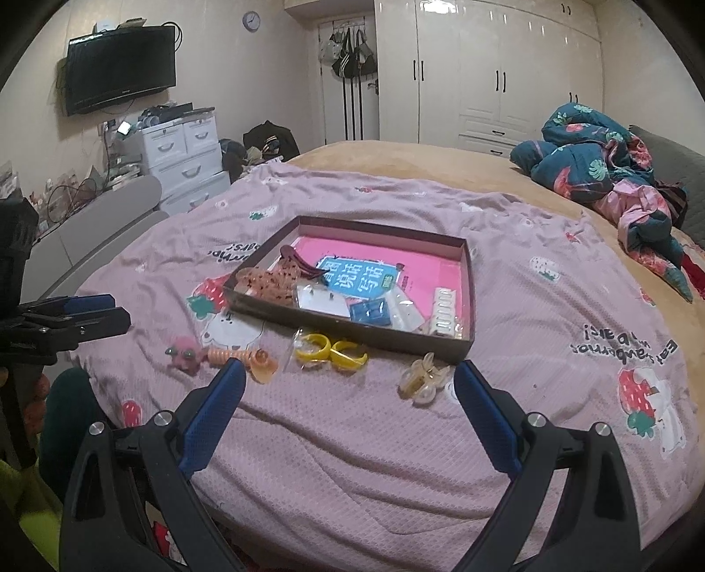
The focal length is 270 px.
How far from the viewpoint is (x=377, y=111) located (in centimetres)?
269.1

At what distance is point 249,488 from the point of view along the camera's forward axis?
161mm

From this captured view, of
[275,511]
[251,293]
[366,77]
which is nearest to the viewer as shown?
[275,511]

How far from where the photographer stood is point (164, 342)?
0.280 meters

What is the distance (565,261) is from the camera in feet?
1.290

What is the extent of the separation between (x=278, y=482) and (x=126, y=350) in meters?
0.271

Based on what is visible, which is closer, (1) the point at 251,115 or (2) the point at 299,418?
(2) the point at 299,418

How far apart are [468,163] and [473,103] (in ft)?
4.976

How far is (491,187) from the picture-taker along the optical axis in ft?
2.656

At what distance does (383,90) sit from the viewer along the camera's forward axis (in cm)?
211.3

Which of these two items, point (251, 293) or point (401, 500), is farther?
point (251, 293)

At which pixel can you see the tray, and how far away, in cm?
(468, 282), 33.9 cm

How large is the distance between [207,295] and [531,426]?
1.317ft

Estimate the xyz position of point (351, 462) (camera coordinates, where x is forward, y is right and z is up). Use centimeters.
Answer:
(18.5, 0.2, -13.9)

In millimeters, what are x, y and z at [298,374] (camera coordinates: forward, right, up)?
(258, -51, -85)

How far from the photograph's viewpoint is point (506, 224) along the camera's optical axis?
0.513 m

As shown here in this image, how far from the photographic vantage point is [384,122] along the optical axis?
233.4cm

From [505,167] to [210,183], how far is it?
169.5 cm
